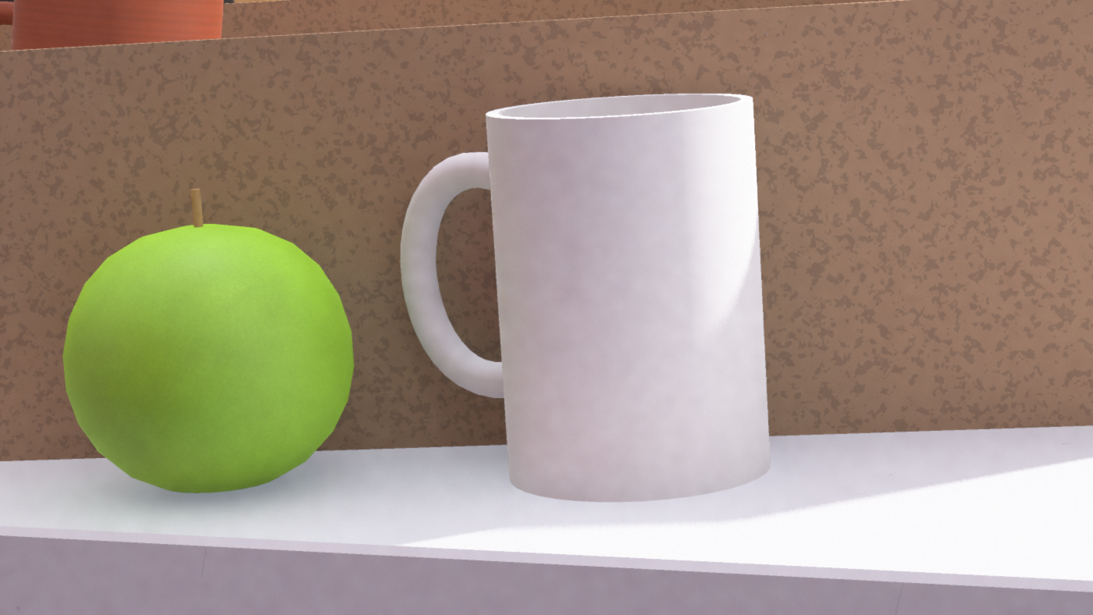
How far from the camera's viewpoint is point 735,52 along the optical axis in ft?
2.220

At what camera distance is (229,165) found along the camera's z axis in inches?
27.57

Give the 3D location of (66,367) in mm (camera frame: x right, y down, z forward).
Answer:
(-128, 16, 652)

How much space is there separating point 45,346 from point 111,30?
0.302 metres

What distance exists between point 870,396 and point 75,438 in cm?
23.2

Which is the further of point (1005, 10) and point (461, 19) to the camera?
point (461, 19)

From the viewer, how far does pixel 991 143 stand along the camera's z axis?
0.672m

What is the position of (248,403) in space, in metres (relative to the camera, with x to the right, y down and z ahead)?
(-0.077, 0.025, 0.632)

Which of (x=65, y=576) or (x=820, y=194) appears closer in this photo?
(x=65, y=576)

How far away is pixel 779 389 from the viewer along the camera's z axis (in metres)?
0.690

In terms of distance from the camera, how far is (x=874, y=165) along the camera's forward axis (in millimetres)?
677

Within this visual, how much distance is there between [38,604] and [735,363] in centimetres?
19.1

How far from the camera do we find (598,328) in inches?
24.38

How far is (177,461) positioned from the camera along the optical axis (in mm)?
638

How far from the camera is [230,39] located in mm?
694

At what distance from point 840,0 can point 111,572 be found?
0.534 meters

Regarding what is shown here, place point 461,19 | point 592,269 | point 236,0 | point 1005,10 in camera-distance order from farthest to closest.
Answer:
1. point 236,0
2. point 461,19
3. point 1005,10
4. point 592,269
